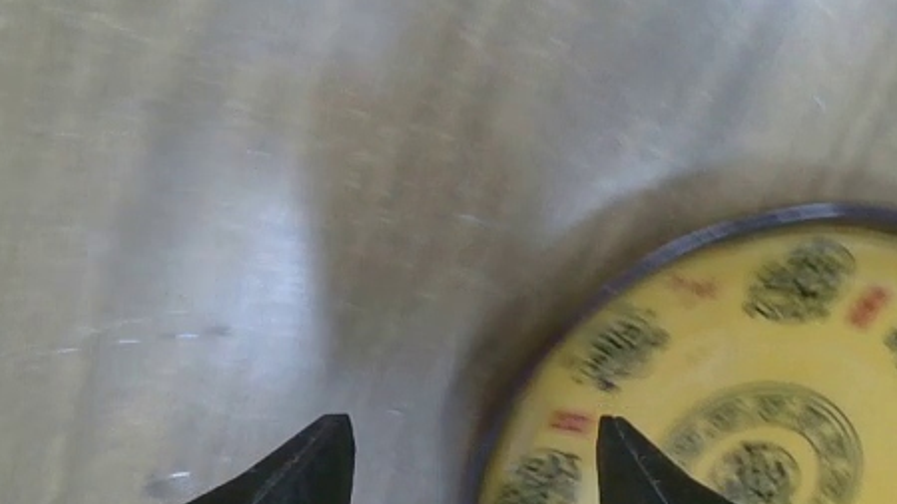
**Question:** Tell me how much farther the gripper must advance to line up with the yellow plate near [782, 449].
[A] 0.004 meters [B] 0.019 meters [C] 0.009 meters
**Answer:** [B]

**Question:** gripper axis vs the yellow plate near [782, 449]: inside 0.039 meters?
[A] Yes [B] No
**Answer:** [B]

